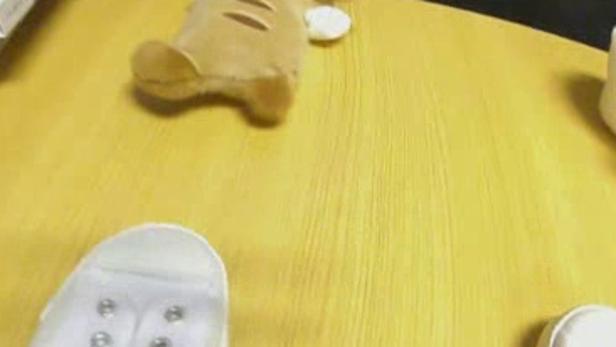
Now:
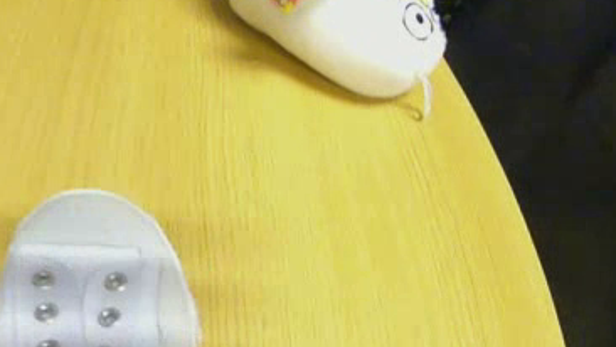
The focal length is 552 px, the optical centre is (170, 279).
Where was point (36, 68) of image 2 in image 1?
[469, 152]
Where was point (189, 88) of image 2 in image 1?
[596, 196]
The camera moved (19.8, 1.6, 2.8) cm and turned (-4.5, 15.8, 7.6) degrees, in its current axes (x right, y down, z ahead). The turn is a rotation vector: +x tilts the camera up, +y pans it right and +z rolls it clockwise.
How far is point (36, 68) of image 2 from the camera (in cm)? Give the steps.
In image 1: (469, 152)
Lens distortion: too large to triangulate
Depth by eye ≈ 36.7 cm
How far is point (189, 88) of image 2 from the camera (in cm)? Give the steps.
In image 1: (596, 196)
Lens distortion: too large to triangulate
Depth by eye ≈ 36.5 cm
